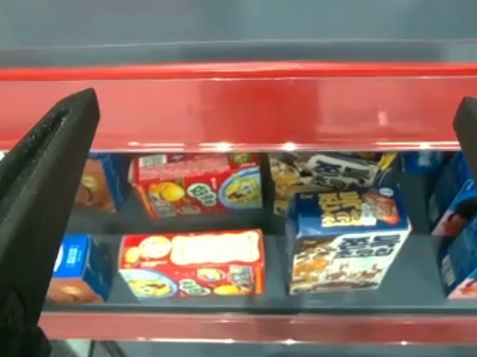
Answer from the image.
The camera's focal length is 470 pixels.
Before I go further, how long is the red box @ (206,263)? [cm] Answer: 15.1
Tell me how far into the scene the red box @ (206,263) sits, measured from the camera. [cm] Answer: 48.1
